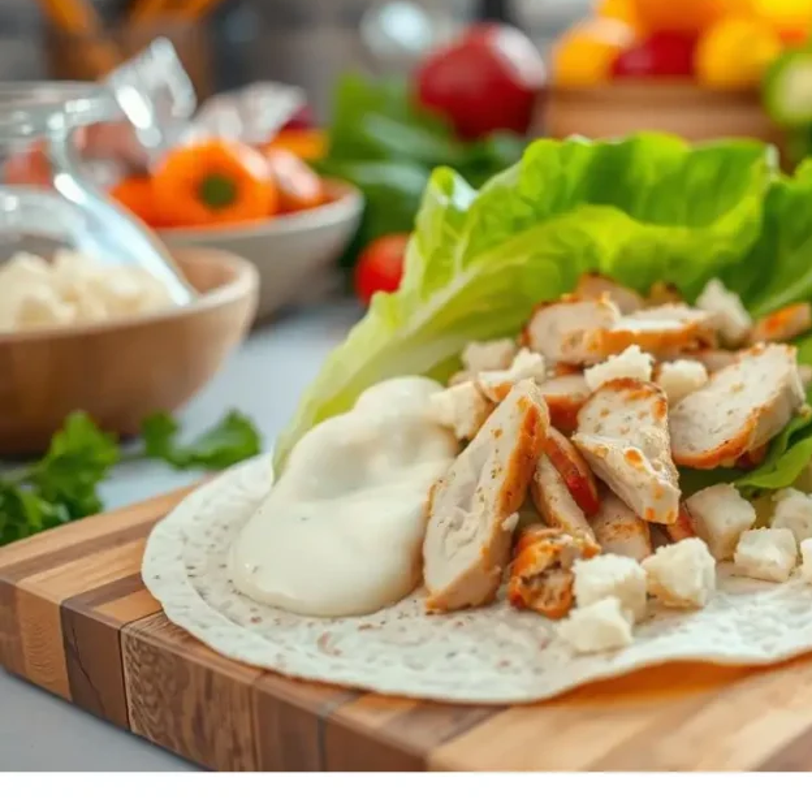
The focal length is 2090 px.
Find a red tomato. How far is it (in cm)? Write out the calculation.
Pixel: (484, 81)
Edge pixels: (417, 94), (545, 69)
Span in pixels = √((545 − 417)² + (94 − 69)²) = 130 px
Real span ≈ 7.7 cm
Distance = focal length × real span / span in pixels = 2090 × 7.7 / 130 = 123.8 cm
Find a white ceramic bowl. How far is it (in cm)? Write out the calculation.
Pixel: (285, 249)
Edge pixels: (168, 246), (354, 233)
Span in pixels = √((354 − 168)² + (246 − 233)²) = 186 px
Real span ≈ 9.5 cm
Distance = focal length × real span / span in pixels = 2090 × 9.5 / 186 = 106.7 cm
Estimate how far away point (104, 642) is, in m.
0.709
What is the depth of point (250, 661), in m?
0.685
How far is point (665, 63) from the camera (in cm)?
117.5
